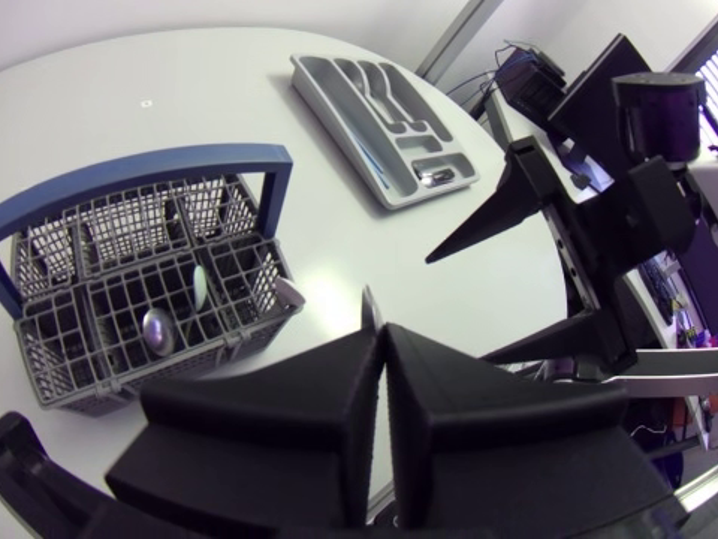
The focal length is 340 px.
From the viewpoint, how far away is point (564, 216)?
17.3cm

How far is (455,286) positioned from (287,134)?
14.23 inches

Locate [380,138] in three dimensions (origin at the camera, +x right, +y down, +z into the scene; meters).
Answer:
(0.036, -0.227, 0.558)

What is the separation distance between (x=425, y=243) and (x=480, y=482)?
504 millimetres

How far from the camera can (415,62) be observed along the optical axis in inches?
45.01

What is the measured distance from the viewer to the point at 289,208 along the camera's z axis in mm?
443

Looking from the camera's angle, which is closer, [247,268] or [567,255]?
[567,255]

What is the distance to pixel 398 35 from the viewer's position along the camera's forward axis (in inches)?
37.56

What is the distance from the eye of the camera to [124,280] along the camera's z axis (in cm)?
19.7

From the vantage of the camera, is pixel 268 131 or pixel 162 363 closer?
pixel 162 363

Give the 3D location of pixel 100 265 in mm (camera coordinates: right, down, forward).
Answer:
(-185, 1, 191)

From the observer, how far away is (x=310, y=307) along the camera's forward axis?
38.9cm

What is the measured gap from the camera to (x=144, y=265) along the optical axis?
20.8 cm

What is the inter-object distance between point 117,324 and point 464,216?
1.887 ft

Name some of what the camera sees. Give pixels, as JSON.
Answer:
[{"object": "organizer", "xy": [311, 78]}]

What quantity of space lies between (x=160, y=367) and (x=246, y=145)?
0.487ft

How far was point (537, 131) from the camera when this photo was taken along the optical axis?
116.5 cm

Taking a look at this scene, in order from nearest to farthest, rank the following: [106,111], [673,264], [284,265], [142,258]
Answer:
1. [142,258]
2. [284,265]
3. [106,111]
4. [673,264]
